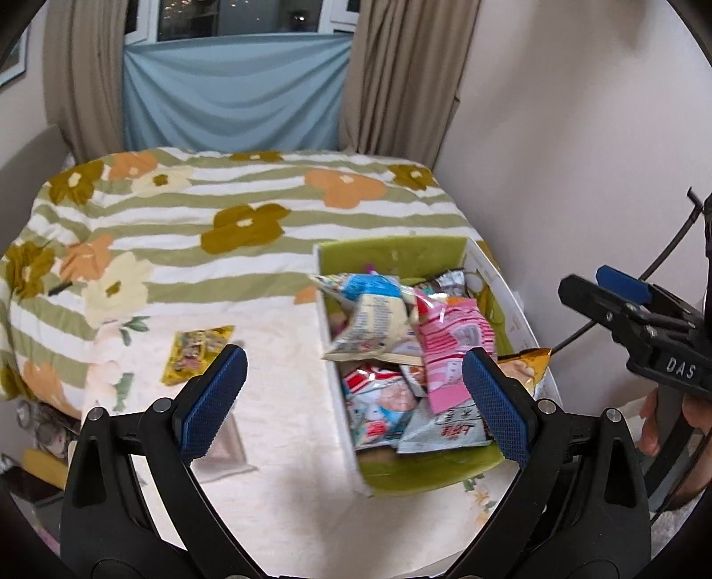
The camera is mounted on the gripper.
Could you estimate how far the flowered striped blanket at [249, 196] is from the camera?
1. 184 centimeters
2. 84 centimeters
3. 271 centimeters
4. 125 centimeters
2.
For the log: distance between the box at [392, 251] and the flowered striped blanket at [249, 196]?
1. 65 centimeters
2. 29 centimeters
3. 98 centimeters
4. 44 centimeters
1.
Not the pixel distance, the real one: how far is pixel [388, 507] from the blue cloth at [232, 103]?
1. 249 centimeters
2. 622 centimeters
3. 394 centimeters
4. 158 centimeters
4.
Estimate the camera's range to pixel [458, 168].
1. 233 centimeters
2. 119 centimeters
2.
Say the depth of the blue cloth at [232, 103].
1. 109 centimeters
2. 70 centimeters
1.
Distance from camera to the box at [392, 251]: does it exceed 80 centimeters?
1. No
2. Yes
1.
How much more remote from the camera is pixel [267, 398] than pixel [159, 404]?
1. 25 centimeters
2. 18 centimeters
1.
